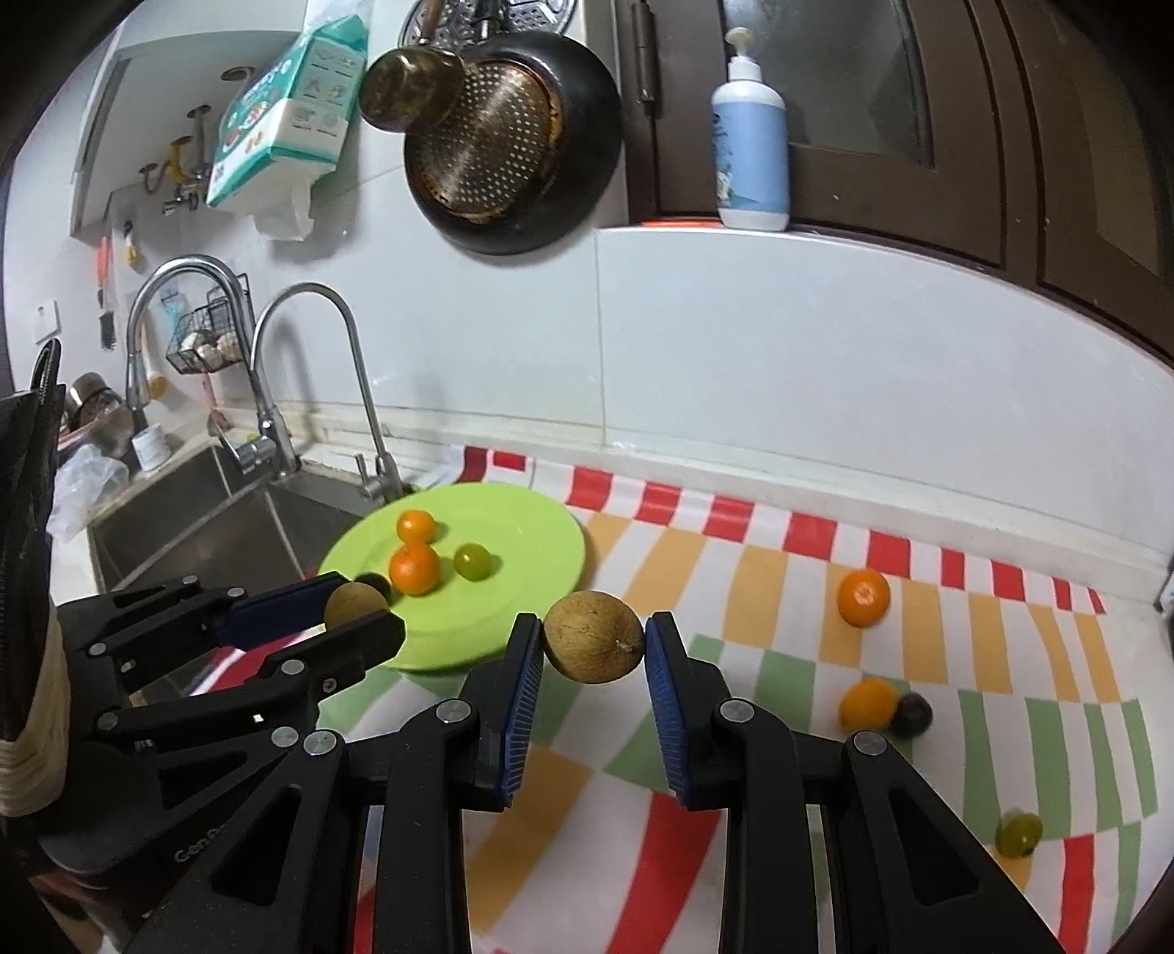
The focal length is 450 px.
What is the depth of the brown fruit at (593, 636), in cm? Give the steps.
Real size ≈ 2.4 cm
Edge pixels: (593, 591), (593, 683)
Size in pixels = 683 - 591 = 92 px
Distance from the camera = focal length · real size / size in pixels = 450 · 2.4 / 92 = 11.7 cm
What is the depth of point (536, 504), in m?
0.396
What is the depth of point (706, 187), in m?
0.326
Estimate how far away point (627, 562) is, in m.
0.354
